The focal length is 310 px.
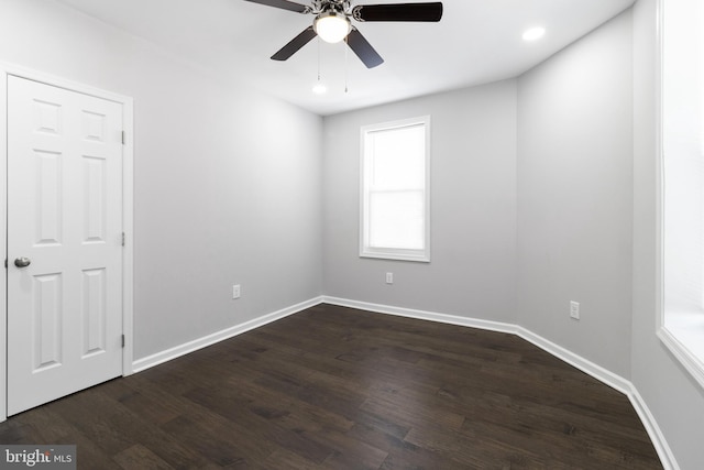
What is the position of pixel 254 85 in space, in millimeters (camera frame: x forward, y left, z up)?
(3377, 1049, 1612)

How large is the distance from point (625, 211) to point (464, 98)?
200cm

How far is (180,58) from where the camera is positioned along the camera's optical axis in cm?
277

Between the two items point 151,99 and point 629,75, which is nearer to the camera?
point 629,75

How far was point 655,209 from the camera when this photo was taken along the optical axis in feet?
5.90

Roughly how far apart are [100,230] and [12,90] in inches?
37.7

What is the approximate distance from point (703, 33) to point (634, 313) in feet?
5.37

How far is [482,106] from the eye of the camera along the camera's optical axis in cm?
341

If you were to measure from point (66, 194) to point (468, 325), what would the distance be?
3.79m

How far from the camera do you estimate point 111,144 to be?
7.66ft

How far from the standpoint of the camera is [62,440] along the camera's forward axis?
1716 millimetres

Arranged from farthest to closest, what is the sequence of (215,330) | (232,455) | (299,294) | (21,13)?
(299,294), (215,330), (21,13), (232,455)

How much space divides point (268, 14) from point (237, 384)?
8.74 feet

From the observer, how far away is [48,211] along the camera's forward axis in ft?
6.75

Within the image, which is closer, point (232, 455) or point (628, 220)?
point (232, 455)

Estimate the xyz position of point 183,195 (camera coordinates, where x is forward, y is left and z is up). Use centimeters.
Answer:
(281, 151, 36)

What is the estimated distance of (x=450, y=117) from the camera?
3.59 meters

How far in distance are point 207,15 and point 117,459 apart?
9.07 ft

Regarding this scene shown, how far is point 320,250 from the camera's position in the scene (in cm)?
455

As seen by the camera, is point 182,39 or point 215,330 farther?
point 215,330

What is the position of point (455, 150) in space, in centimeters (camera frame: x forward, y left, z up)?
(357, -118, 97)

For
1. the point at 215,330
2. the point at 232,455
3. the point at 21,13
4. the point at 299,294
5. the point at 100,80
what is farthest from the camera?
the point at 299,294

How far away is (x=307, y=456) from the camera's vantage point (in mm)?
1601
